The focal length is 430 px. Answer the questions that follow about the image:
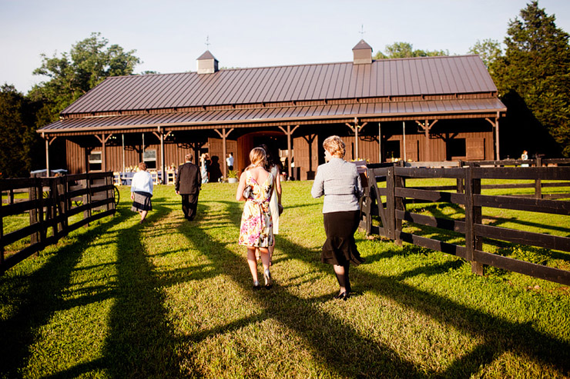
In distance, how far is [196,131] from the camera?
2567 centimetres

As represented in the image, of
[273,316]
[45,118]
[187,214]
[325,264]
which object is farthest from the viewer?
[45,118]

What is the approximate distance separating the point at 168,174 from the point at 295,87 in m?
9.45

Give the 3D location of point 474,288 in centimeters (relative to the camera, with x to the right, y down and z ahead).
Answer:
(206, 108, 462)

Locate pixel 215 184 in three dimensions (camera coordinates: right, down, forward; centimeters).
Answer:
(-314, -21, 1923)

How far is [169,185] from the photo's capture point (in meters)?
21.1

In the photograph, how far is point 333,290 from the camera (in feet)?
15.5

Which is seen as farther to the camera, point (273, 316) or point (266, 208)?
point (266, 208)

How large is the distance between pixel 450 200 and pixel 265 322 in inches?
127

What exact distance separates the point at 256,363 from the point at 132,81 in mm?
31324

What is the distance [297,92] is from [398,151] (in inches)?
277

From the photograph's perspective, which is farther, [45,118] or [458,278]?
[45,118]

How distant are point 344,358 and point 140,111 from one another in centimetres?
2643

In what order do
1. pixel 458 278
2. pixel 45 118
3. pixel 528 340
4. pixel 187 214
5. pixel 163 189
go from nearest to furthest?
pixel 528 340 → pixel 458 278 → pixel 187 214 → pixel 163 189 → pixel 45 118

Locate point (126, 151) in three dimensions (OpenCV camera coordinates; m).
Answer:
(-9.88, -2.40, 26.64)

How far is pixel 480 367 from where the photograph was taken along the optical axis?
2957mm

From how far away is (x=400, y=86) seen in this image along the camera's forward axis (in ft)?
81.4

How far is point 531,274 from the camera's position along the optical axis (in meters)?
4.36

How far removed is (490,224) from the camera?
876cm

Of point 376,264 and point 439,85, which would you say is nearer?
point 376,264

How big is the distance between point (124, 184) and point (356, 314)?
22324mm

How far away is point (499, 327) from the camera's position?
362cm

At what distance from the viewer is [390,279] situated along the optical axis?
16.8 ft
